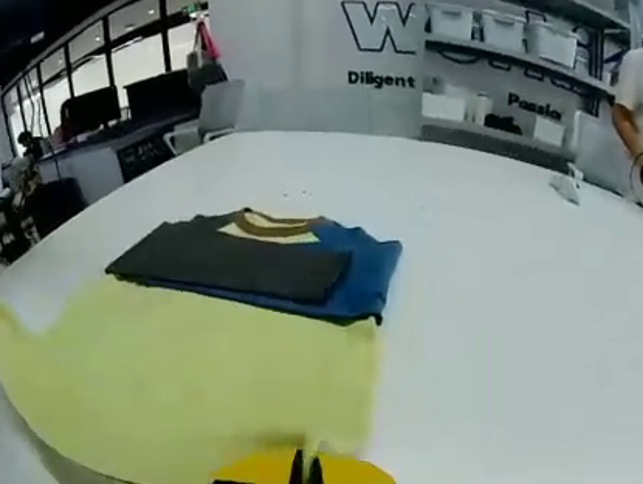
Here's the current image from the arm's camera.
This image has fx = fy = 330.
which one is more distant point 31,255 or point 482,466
point 31,255
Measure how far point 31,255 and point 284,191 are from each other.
522 mm
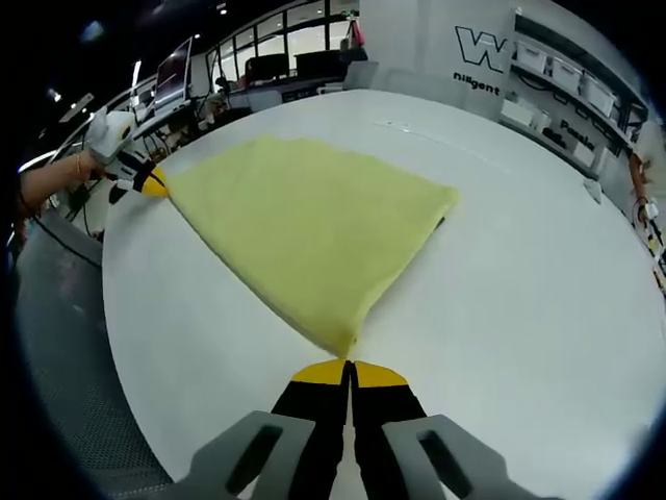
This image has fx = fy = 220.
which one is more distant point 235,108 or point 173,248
point 235,108
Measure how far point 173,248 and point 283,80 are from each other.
2667 mm
